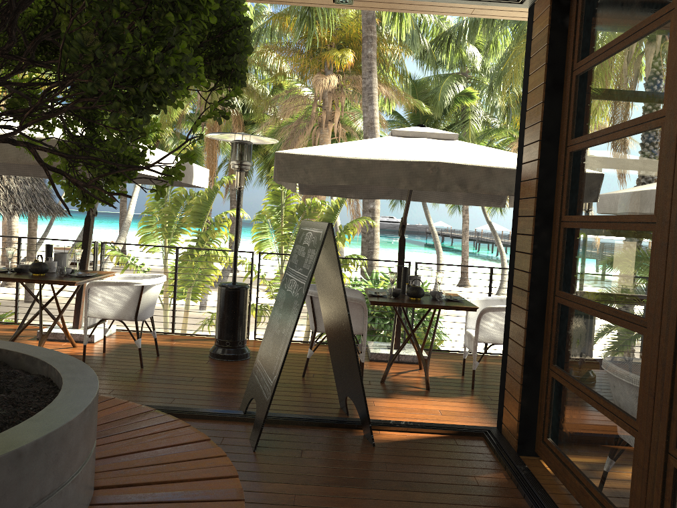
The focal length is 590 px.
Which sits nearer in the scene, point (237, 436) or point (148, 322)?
point (237, 436)

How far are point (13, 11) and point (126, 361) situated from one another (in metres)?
4.57

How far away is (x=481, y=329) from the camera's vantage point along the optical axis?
522 centimetres

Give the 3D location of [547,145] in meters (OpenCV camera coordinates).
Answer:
(1.29, -0.67, 3.65)

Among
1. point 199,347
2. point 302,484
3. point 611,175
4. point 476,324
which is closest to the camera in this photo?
point 611,175

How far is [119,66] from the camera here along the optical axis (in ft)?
3.65

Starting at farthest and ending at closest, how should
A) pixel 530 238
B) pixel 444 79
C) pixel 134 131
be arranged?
pixel 444 79 → pixel 530 238 → pixel 134 131

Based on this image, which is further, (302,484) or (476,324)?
(476,324)

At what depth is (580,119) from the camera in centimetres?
341

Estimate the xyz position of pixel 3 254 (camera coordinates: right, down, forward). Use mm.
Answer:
(-17014, -3, 30084)

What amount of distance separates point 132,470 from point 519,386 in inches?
99.6

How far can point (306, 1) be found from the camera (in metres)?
4.27

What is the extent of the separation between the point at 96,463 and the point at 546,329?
106 inches

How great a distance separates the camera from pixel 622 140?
9.45ft

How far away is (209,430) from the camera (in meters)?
3.85

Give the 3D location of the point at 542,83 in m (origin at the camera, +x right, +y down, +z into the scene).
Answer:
(1.27, -1.06, 3.68)

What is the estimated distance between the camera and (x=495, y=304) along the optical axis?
570cm

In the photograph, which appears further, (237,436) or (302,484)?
(237,436)

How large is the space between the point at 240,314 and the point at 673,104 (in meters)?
4.20

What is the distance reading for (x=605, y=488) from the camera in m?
2.86

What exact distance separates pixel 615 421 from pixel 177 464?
197 centimetres

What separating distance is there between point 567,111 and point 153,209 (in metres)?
10.1

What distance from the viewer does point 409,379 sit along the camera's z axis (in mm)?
5442
